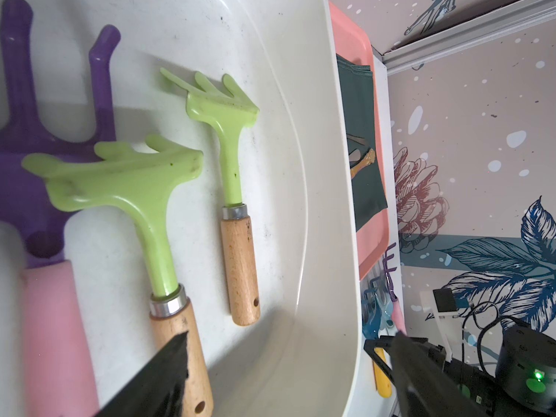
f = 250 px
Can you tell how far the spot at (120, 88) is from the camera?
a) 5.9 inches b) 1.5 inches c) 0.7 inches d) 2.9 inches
a

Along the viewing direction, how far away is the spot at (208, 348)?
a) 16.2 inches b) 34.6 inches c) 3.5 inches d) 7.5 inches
d

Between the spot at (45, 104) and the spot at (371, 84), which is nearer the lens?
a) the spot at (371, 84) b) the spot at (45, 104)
b

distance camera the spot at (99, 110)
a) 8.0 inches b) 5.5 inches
b

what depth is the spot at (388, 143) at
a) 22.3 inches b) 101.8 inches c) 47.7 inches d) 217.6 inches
a

